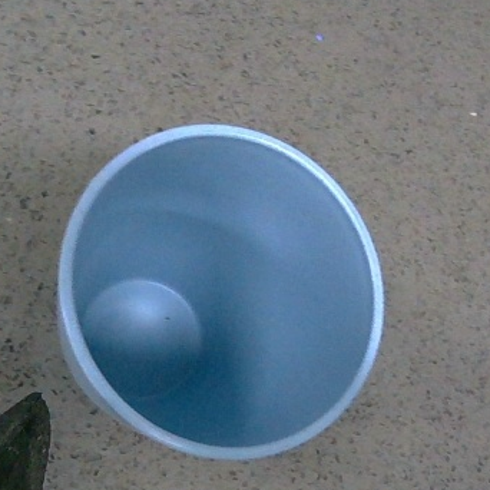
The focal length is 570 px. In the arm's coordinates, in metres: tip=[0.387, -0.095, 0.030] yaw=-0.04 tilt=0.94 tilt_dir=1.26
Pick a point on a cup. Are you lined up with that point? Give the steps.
Cup: pixel (225, 292)
Going straight down, the gripper lands at: (239, 436)
Offset right in the image ≈ 0.021 m (measured in the arm's xy plane; from this camera angle, the point appears left of the landing spot)
Offset up in the image ≈ 0.062 m
Image right, in the arm's axes = (cos(yaw), sin(yaw)) = (cos(-0.04), sin(-0.04)) = (0.999, -0.040)
Image up, in the arm's axes = (-sin(yaw), cos(yaw)) = (0.040, 0.999)
Move = offset right * image right + offset up * image up = 0.021 * (0.999, -0.040) + 0.062 * (0.040, 0.999) = (0.023, 0.061) m
Target = tip + move = (0.387, -0.095) + (0.023, 0.061) = (0.410, -0.034) m
Length of the move = sqrt(0.023^2 + 0.061^2) = 0.065 m
Lined up (within 0.02 m)? 0.065 >= 0.02, so no
